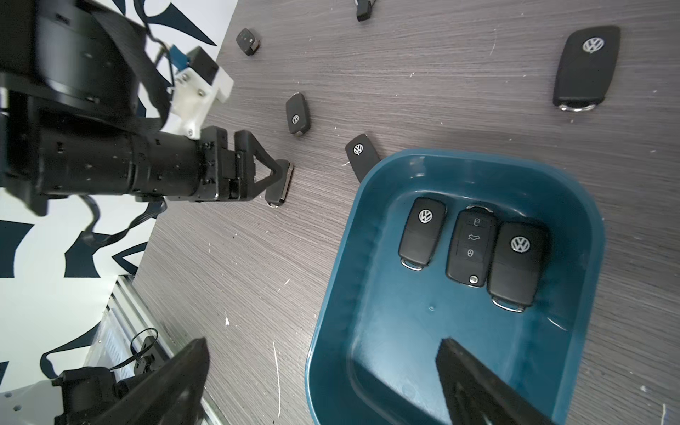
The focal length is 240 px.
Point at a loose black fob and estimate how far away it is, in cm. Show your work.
Pixel: (362, 154)
Edge pixels: (350, 164), (375, 149)
Size in pixels = √((375 - 350)² + (164 - 149)²) = 29 px
Real size ≈ 3.5 cm
Depth = focal length · real size / size in pixels = 240 · 3.5 / 29 = 29.0 cm
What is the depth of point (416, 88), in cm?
29.4
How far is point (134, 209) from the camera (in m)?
0.561
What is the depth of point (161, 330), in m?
0.466
